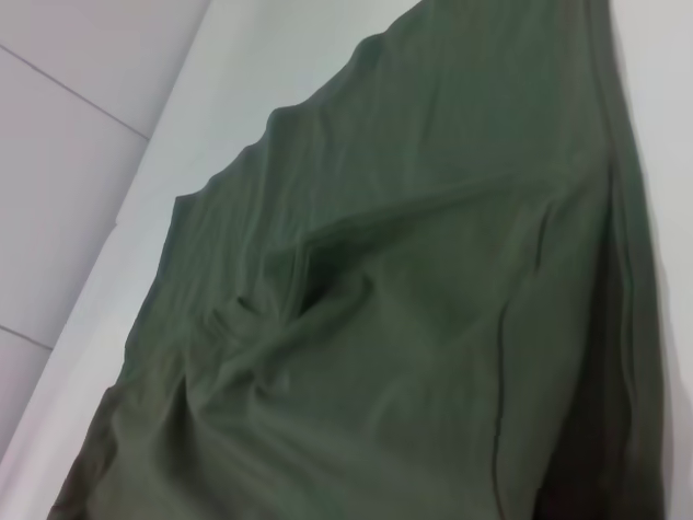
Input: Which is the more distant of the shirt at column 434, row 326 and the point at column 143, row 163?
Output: The point at column 143, row 163.
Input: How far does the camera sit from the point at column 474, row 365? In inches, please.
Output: 10.5 inches.
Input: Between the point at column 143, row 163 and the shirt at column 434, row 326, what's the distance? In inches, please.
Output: 35.5 inches.
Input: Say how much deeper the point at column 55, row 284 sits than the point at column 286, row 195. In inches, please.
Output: 19.5 inches.
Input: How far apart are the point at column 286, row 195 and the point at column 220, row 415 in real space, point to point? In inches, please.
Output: 7.7 inches.
